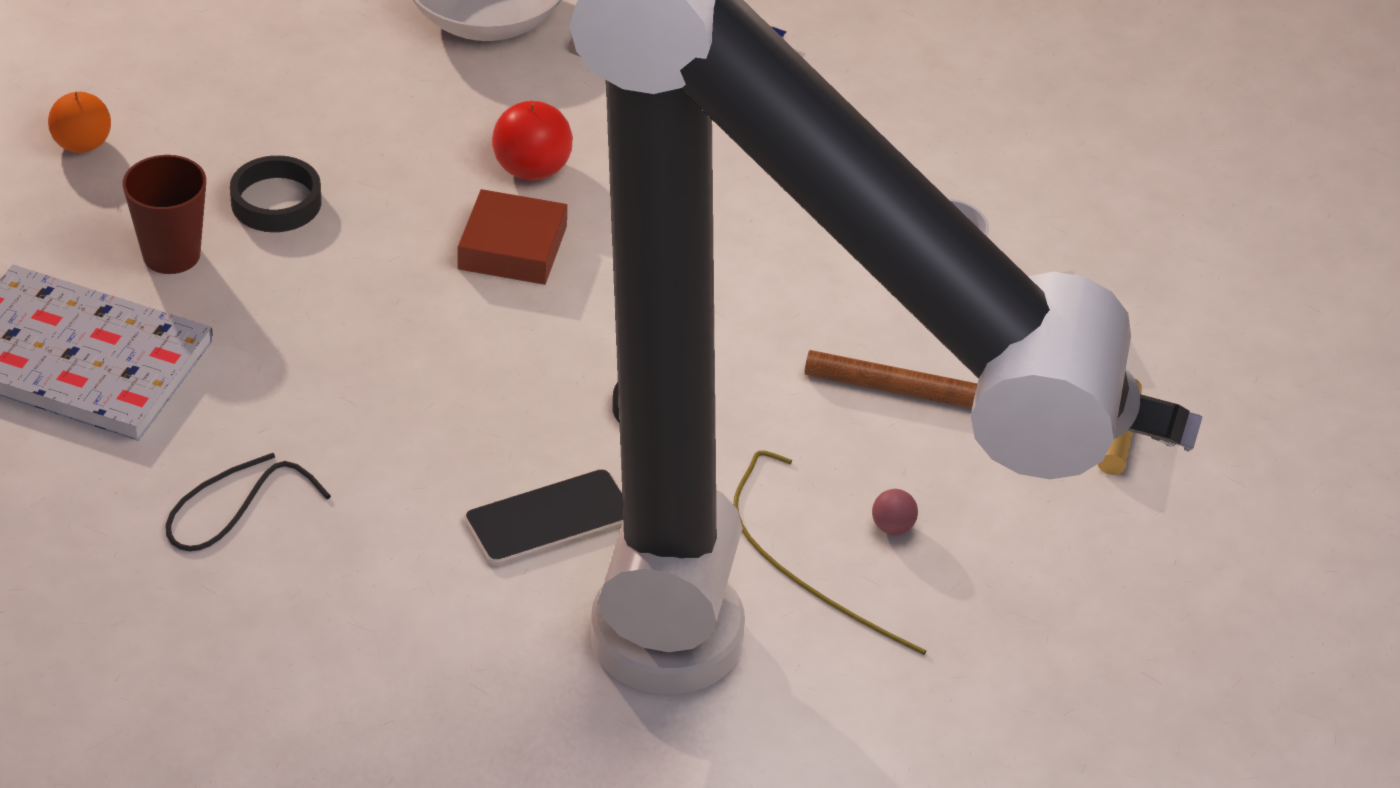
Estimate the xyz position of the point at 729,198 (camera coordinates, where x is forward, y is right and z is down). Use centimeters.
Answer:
(331.0, 3.0, -20.1)

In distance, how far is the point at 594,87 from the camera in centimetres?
342.9

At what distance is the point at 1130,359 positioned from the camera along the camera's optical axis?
3164 mm

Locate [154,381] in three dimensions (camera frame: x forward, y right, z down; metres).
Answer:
(3.056, -0.519, -0.012)

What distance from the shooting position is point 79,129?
3277mm

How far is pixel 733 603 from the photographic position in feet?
9.40

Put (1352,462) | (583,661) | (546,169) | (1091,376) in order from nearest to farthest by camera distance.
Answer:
(1091,376)
(583,661)
(1352,462)
(546,169)

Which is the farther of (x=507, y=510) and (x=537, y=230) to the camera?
(x=537, y=230)

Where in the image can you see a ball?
[895,511]

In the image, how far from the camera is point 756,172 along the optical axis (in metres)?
3.34

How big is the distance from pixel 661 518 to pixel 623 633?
139 millimetres

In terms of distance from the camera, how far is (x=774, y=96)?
91.99 inches

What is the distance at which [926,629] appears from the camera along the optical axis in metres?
2.90

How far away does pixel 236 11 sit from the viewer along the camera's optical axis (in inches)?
137.58

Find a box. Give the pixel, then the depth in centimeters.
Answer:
[512,236], 320.7 centimeters

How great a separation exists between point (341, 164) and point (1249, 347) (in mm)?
945

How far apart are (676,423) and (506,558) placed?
35.7cm

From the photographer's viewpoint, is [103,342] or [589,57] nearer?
[589,57]

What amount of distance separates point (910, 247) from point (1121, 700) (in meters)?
0.68
